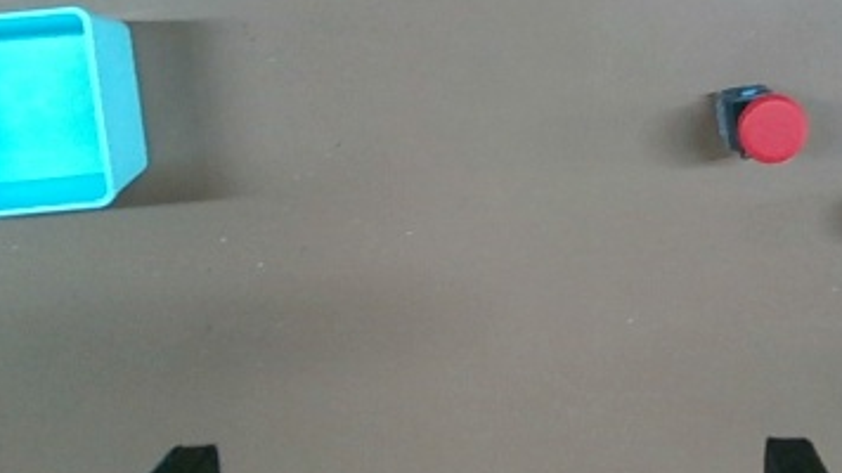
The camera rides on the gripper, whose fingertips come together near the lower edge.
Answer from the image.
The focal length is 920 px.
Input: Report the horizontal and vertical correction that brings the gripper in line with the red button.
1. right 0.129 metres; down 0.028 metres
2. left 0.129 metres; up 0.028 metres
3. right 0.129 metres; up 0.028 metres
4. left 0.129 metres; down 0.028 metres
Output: 3. right 0.129 metres; up 0.028 metres
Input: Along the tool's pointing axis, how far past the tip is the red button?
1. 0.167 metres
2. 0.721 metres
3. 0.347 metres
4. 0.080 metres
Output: 3. 0.347 metres
